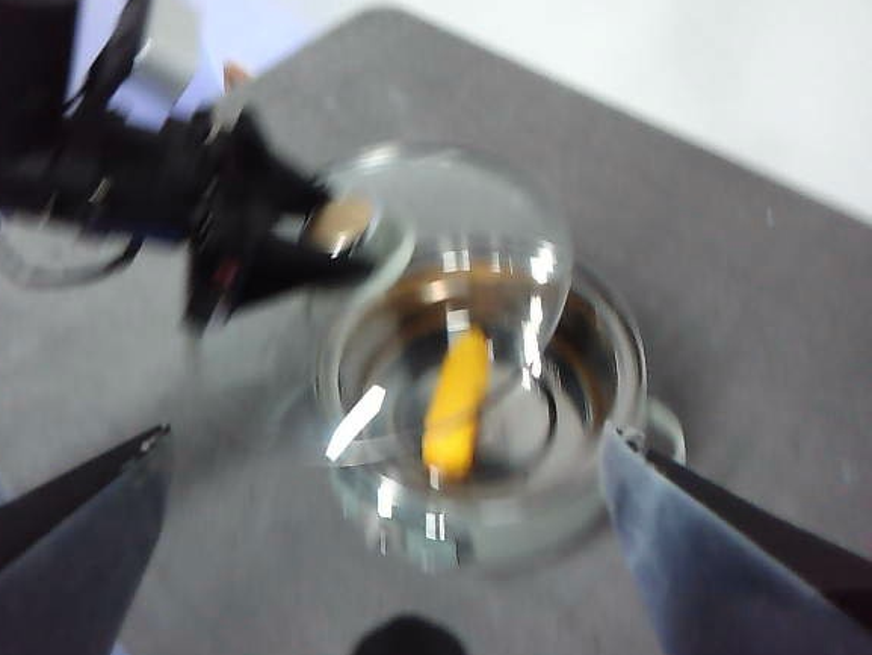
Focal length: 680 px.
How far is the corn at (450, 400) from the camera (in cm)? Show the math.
Real size ≈ 3.9 cm
Opposite edges: (432, 397), (481, 407)
Apparent size = sqrt((481 - 432)^2 + (407 - 397)^2) = 50 px
Depth = focal length * real size / apparent size = 680 * 3.9 / 50 = 53.0 cm
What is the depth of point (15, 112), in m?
0.319
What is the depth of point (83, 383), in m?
0.672
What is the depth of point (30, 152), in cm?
33.6
